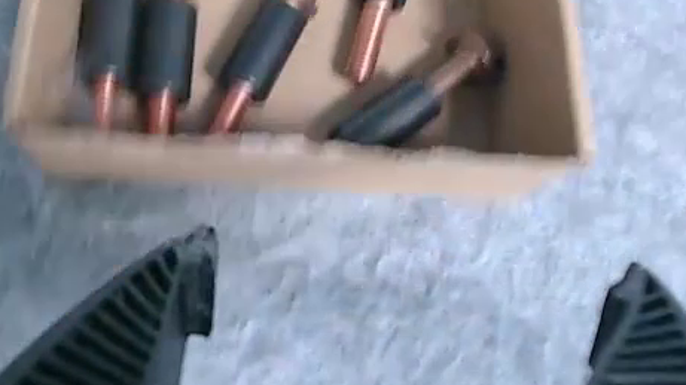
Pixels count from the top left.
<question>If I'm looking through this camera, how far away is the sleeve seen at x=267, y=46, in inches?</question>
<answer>8.4 inches or so.</answer>
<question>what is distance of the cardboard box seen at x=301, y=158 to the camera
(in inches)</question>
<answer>It's roughly 7.0 inches from the lens.</answer>
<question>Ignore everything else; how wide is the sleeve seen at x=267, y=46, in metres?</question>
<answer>Close to 0.017 metres.</answer>
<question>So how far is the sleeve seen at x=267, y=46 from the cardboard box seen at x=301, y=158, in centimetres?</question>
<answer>Around 5.0 centimetres, point to point.</answer>
